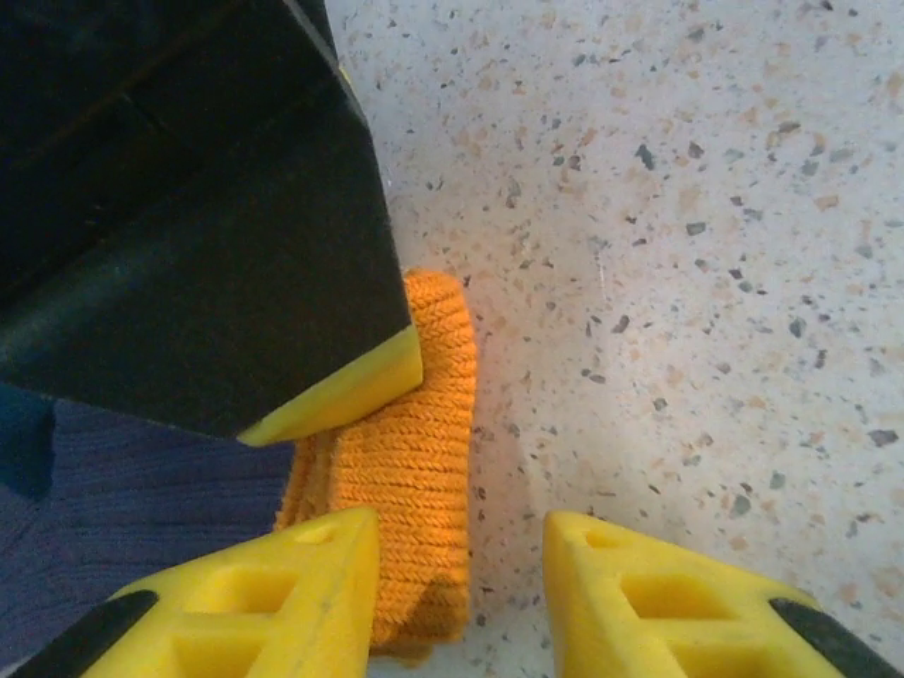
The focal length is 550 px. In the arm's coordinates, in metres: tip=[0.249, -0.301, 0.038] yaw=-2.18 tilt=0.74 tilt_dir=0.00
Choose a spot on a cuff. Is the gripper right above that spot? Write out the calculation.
Cuff: at (424, 438)
Going straight down, the gripper lands at: (517, 513)
Error right in the picture ≈ -0.014 m
Error up in the picture ≈ 0.016 m
Picture right, in the arm's axes = (cos(yaw), sin(yaw)) = (cos(-2.18), sin(-2.18)) = (-0.572, -0.820)
Picture up, in the arm's axes = (-sin(yaw), cos(yaw)) = (0.820, -0.572)
Move = error right × picture right + error up × picture up = -0.014 × (-0.572, -0.820) + 0.016 × (0.820, -0.572) = (0.021, 0.002) m
Goal = tip + move = (0.249, -0.301) + (0.021, 0.002) = (0.270, -0.299) m
Length of the move = √(0.021² + 0.002²) = 0.021 m
Lined up (within 0.02 m)? 0.021 ≥ 0.02, so no
